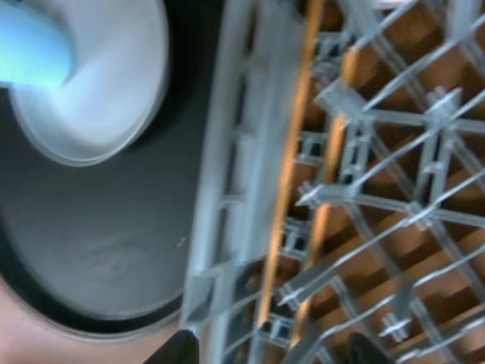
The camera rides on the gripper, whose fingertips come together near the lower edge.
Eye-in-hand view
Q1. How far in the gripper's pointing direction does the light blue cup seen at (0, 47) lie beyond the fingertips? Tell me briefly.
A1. 25cm forward.

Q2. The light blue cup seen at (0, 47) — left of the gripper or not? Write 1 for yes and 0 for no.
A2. 1

